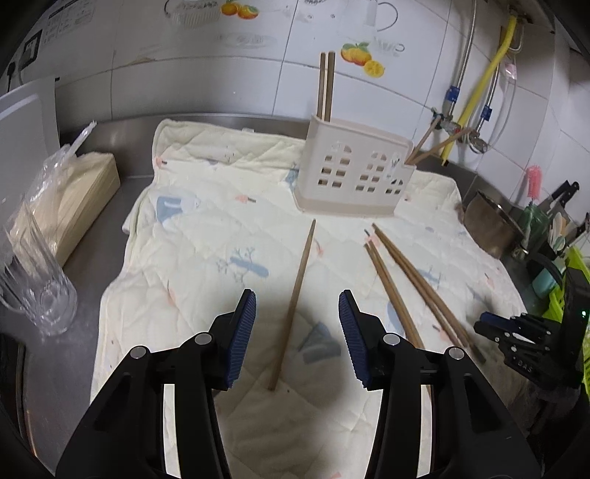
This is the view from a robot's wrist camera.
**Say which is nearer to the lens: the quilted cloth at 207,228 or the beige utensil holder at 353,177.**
the quilted cloth

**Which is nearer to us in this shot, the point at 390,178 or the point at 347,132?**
the point at 347,132

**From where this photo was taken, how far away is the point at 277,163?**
about 0.390 meters

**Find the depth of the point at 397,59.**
about 0.319 meters

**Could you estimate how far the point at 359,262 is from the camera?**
about 0.290 meters

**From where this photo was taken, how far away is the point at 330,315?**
about 0.221 meters

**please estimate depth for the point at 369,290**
about 0.256 meters

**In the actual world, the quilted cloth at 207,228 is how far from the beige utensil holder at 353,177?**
about 0.219 meters

